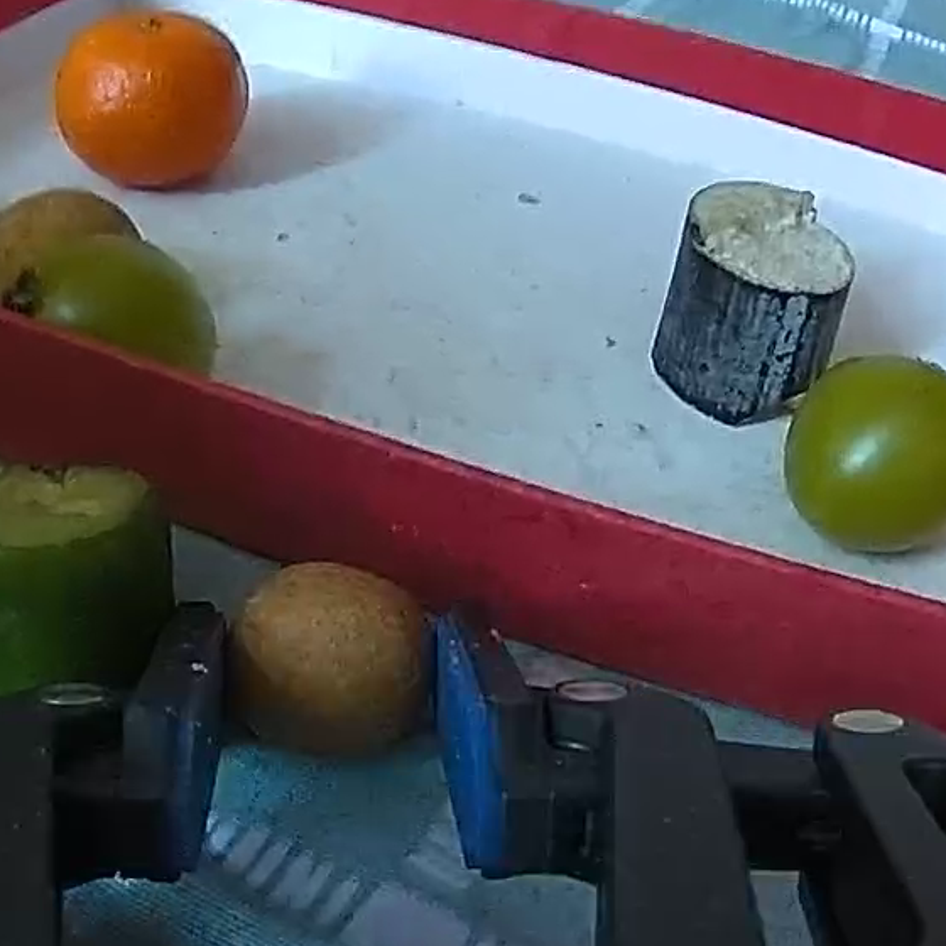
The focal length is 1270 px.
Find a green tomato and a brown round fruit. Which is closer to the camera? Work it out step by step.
Green tomato: pixel (889, 438), depth ≈ 18.9 cm
Brown round fruit: pixel (325, 652), depth ≈ 14.4 cm
Compare the depths: 14.4 < 18.9
Closer: brown round fruit
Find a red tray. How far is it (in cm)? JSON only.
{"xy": [644, 538], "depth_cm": 15.8}
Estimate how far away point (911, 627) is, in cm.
15.0
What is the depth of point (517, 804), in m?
0.092
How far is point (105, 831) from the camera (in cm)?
8.7
